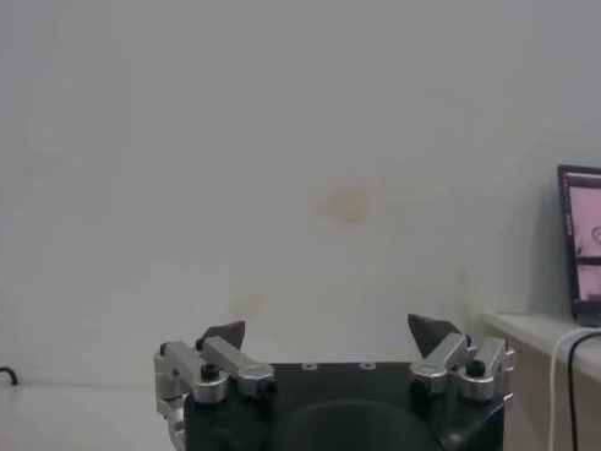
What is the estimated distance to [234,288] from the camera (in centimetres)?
66.0

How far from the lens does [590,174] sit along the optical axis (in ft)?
2.216

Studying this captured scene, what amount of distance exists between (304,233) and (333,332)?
17.2 centimetres

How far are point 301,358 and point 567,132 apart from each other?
1.991ft

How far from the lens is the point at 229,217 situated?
66.2cm

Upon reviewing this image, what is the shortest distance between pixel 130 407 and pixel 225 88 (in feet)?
1.673

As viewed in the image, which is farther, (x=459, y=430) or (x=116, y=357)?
(x=116, y=357)

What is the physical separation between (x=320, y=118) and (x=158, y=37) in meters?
0.294

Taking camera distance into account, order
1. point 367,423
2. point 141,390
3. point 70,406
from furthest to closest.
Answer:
1. point 141,390
2. point 70,406
3. point 367,423

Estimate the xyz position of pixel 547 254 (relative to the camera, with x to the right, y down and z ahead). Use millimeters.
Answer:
(434, 50, 692)

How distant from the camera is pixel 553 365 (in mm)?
464

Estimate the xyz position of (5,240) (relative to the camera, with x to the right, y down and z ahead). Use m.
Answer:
(-0.477, 0.025, 0.658)

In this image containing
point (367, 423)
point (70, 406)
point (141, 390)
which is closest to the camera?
point (367, 423)

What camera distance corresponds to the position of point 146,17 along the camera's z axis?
66.6cm

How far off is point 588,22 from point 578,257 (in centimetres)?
42.4

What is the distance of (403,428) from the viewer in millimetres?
127

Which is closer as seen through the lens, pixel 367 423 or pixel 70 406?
pixel 367 423

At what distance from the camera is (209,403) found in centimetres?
14.4

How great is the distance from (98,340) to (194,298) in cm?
16.5

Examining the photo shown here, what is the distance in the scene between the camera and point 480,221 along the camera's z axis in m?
0.685

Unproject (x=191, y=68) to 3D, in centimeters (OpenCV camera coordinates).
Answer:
(-17.8, -25.7, 66.6)

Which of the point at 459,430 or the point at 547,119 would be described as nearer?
the point at 459,430

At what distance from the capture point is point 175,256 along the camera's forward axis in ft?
2.158
